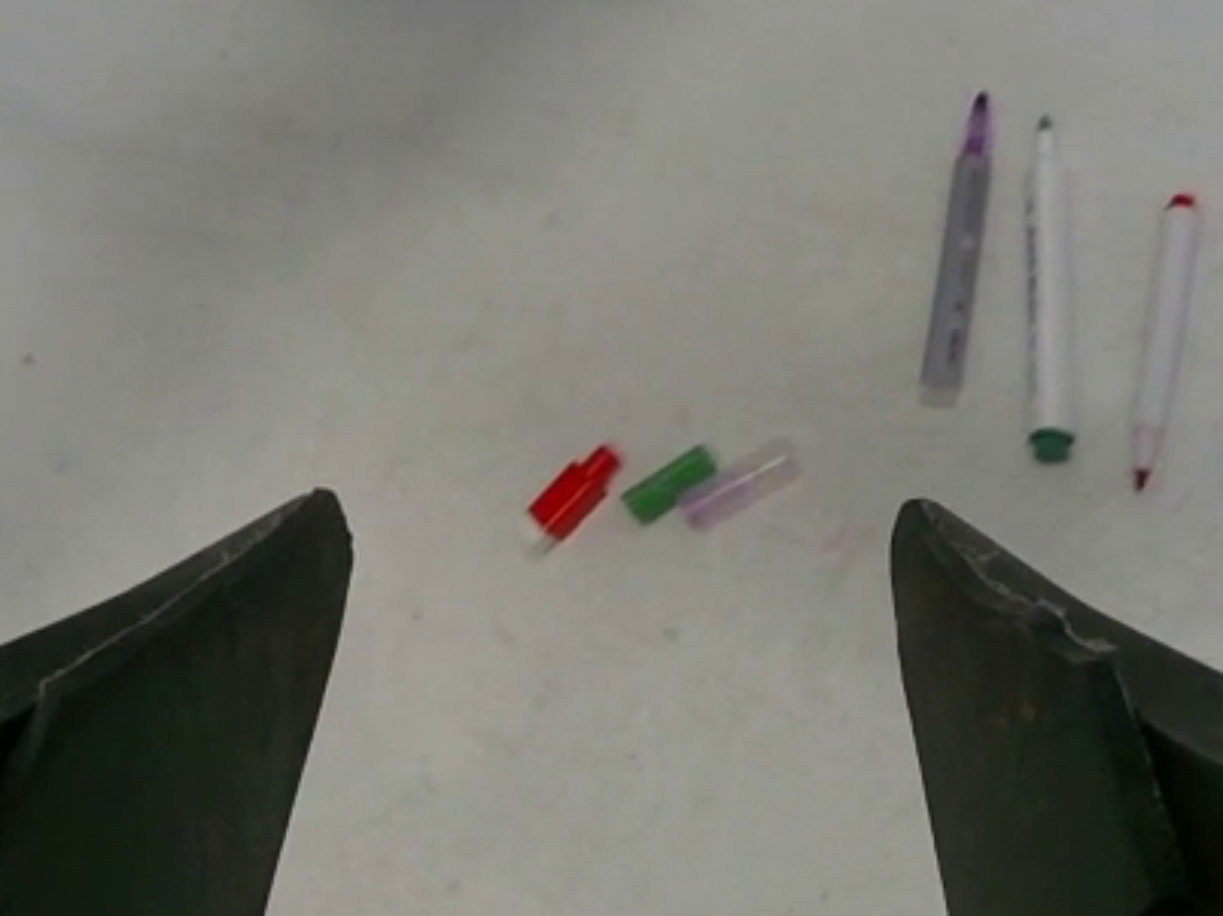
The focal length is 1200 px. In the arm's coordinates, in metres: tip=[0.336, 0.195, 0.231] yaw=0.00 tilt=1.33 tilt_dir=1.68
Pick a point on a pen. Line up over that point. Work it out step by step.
Pen: at (947, 345)
Spot straight below the gripper: (966, 747)
Offset right in the picture: about 0.008 m
Offset up in the picture: about 0.115 m
Picture right, in the arm's axes = (cos(yaw), sin(yaw)) = (cos(0.00), sin(0.00)) = (1.000, 0.000)
Picture up, in the arm's axes = (-sin(yaw), cos(yaw)) = (0.000, 1.000)
Move = offset right * picture right + offset up * picture up = 0.008 * (1.000, 0.000) + 0.115 * (0.000, 1.000) = (0.008, 0.115) m
Target = tip + move = (0.336, 0.195) + (0.008, 0.115) = (0.344, 0.310) m
Distance to move = sqrt(0.008^2 + 0.115^2) = 0.115 m
Lined up before moving (within 0.02 m)? 0.115 >= 0.02, so no
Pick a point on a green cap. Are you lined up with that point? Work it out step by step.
Green cap: at (670, 482)
Spot straight below the gripper: (966, 747)
Offset right in the picture: about -0.084 m
Offset up in the picture: about 0.086 m
Picture right, in the arm's axes = (cos(yaw), sin(yaw)) = (cos(0.00), sin(0.00)) = (1.000, 0.000)
Picture up, in the arm's axes = (-sin(yaw), cos(yaw)) = (0.000, 1.000)
Move = offset right * picture right + offset up * picture up = -0.084 * (1.000, 0.000) + 0.086 * (0.000, 1.000) = (-0.084, 0.086) m
Target = tip + move = (0.336, 0.195) + (-0.084, 0.086) = (0.252, 0.281) m
Distance to move = sqrt((-0.084)^2 + 0.086^2) = 0.120 m
Lined up (within 0.02 m)? 0.120 >= 0.02, so no
